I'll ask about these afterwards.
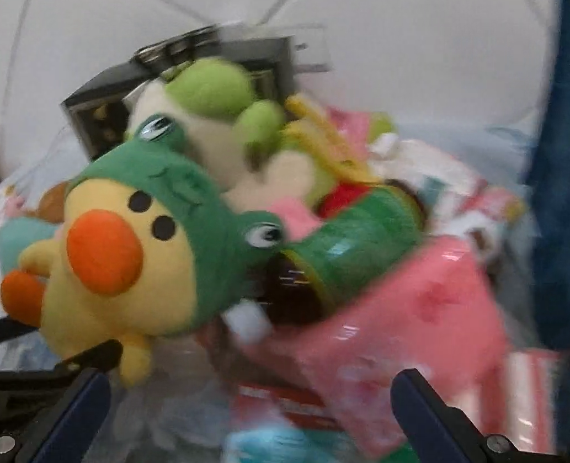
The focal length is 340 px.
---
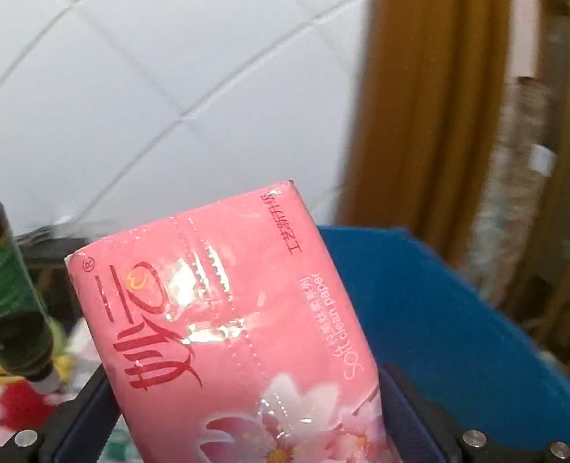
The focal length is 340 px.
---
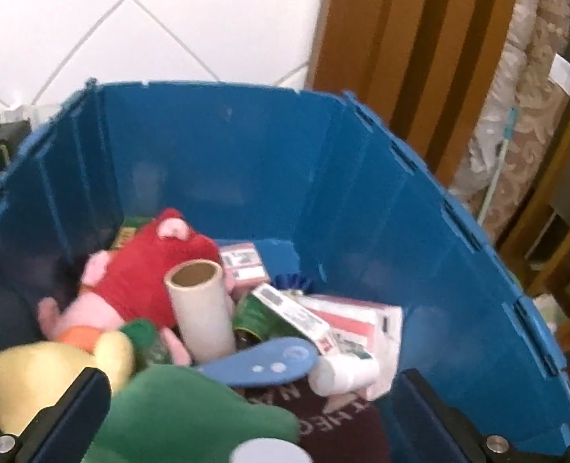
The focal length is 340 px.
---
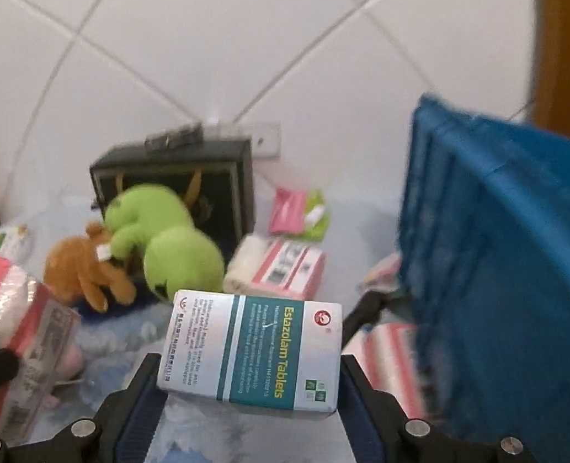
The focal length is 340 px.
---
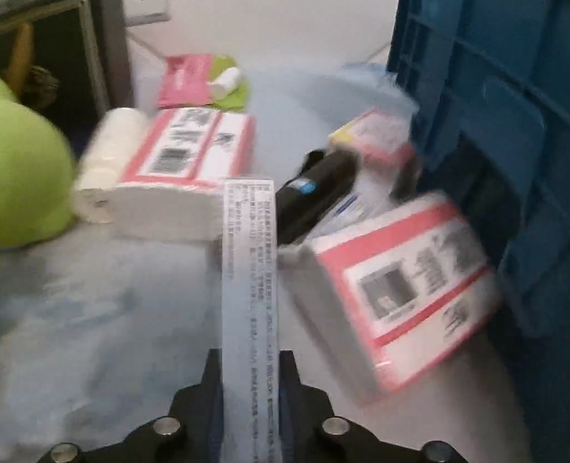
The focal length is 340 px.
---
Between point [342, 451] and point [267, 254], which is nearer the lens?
Point [342, 451].
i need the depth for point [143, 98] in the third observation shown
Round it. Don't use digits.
Forty-two centimetres.
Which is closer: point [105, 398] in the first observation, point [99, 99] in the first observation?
Point [105, 398] in the first observation.
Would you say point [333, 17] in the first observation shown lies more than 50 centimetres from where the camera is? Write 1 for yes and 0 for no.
0
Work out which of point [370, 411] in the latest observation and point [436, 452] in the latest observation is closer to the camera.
Point [436, 452] in the latest observation.
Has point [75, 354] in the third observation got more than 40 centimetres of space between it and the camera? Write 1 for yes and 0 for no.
0
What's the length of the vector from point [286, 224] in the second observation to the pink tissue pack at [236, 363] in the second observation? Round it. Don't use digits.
Four centimetres.
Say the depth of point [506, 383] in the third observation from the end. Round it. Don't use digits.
Eighteen centimetres.
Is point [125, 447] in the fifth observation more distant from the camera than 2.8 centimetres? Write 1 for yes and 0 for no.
1
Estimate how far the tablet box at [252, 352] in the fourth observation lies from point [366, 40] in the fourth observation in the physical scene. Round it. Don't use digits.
Sixty-seven centimetres.
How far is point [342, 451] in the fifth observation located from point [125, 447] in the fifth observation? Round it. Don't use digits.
Five centimetres.
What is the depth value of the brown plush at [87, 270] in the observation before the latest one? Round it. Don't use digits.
Forty-four centimetres.
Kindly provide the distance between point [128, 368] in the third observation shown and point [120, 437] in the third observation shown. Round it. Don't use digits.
Five centimetres.
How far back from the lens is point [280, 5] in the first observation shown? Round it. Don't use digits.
Thirty-four centimetres.
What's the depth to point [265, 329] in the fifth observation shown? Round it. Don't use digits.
Ten centimetres.
